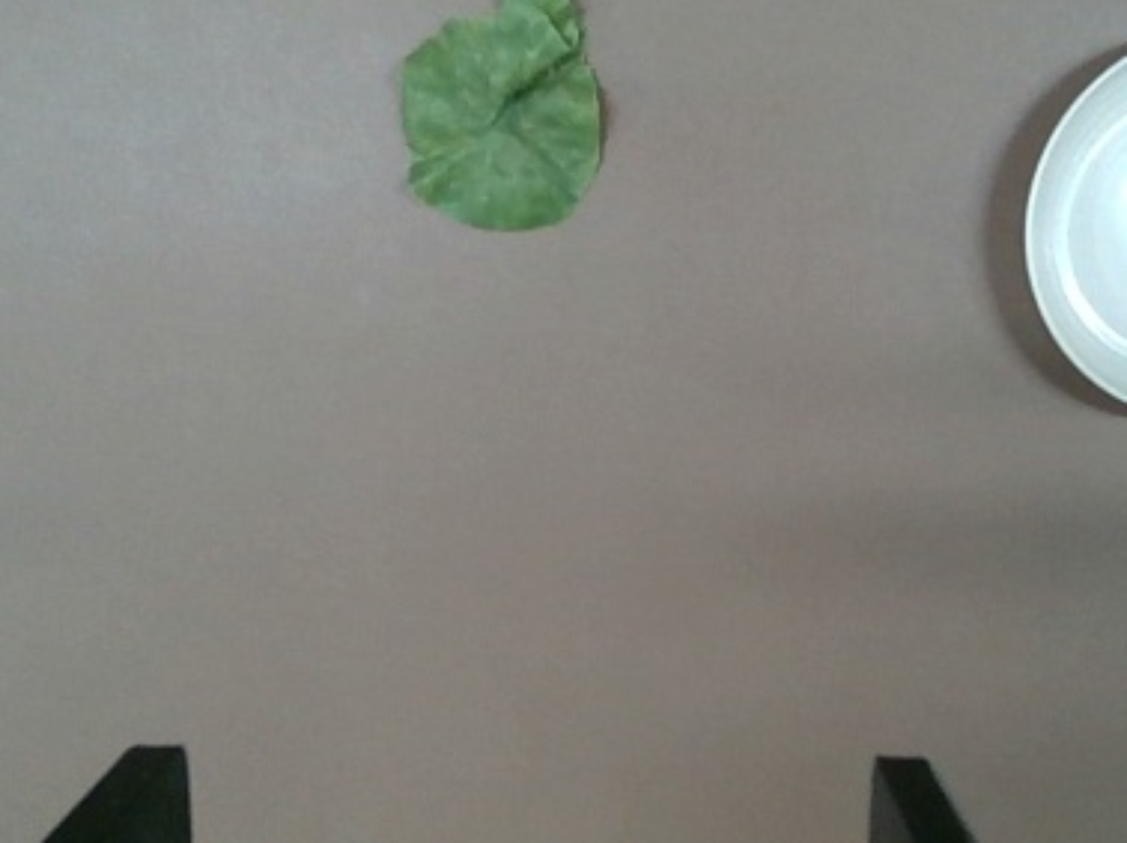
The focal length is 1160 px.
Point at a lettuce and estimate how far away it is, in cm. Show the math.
Position in the image: (502, 120)
Endpoints: (401, 81), (597, 81)
Size in the image = 597 - 401 = 196 px
Actual size ~ 10.1 cm
Distance = focal length * actual size / size in the image = 1160 * 10.1 / 196 = 59.8 cm
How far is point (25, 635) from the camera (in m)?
0.633
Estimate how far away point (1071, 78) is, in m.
0.587
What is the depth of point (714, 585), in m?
0.626
